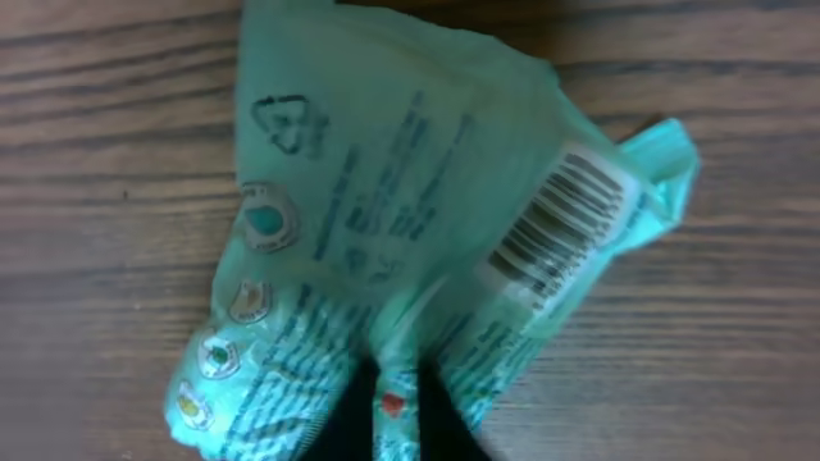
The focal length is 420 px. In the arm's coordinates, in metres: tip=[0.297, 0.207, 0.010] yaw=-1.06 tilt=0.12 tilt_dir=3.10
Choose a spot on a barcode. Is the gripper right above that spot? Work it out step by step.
Barcode: at (561, 218)
Where the gripper would land: (405, 381)
Error right in the picture ≈ 0.028 m
Error up in the picture ≈ 0.040 m
Picture right, in the arm's axes = (cos(yaw), sin(yaw)) = (cos(-1.06), sin(-1.06)) = (0.489, -0.872)
Picture up, in the arm's axes = (-sin(yaw), cos(yaw)) = (0.872, 0.489)
Move = error right × picture right + error up × picture up = 0.028 × (0.489, -0.872) + 0.040 × (0.872, 0.489) = (0.049, -0.005) m
New position = tip + move = (0.297, 0.207) + (0.049, -0.005) = (0.346, 0.202) m
Length of the move = √(0.049² + (-0.005)²) = 0.049 m
Lined up (within 0.02 m)? 0.049 ≥ 0.02, so no
